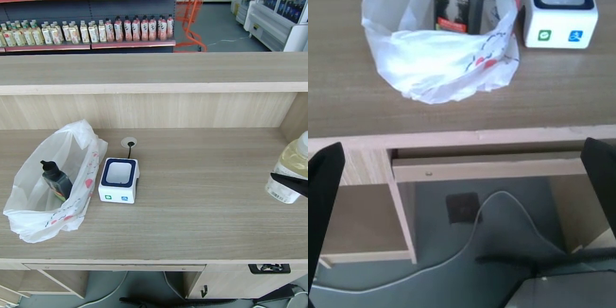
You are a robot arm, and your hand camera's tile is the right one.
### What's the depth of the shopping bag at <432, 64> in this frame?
37.3 cm.

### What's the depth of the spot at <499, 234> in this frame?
104.8 cm.

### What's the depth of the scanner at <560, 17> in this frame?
45.7 cm.

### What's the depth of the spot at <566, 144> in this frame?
50.4 cm.

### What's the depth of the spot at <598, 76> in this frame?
47.1 cm.

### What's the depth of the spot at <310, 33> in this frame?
48.9 cm.

